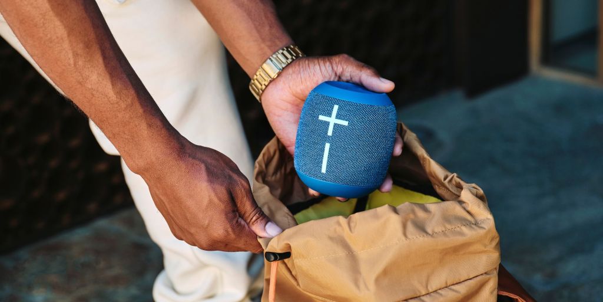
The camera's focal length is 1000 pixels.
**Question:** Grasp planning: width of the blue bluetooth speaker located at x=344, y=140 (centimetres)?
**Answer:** Around 10.0 centimetres across.

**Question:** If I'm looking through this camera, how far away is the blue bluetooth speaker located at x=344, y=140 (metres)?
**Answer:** Somewhere near 0.886 metres.

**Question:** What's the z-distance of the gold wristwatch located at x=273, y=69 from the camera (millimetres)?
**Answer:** Somewhere near 1006 millimetres.

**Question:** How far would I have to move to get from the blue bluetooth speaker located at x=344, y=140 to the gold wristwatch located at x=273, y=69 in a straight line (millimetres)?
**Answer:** Close to 155 millimetres.

